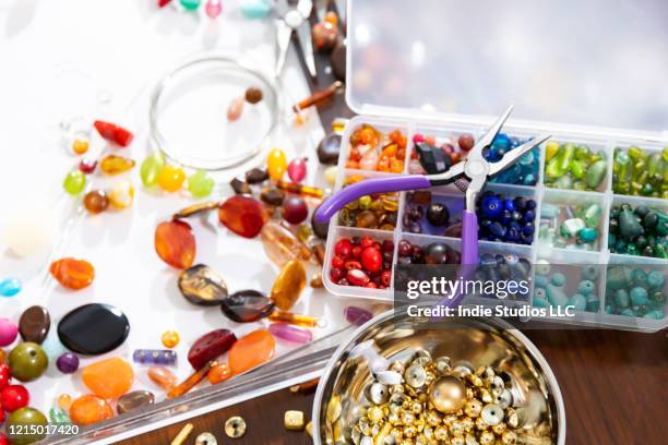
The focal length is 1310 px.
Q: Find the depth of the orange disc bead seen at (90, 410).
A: 62.6cm.
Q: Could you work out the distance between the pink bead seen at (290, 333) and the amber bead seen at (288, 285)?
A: 2.4cm.
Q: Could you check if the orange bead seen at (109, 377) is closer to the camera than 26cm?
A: No.
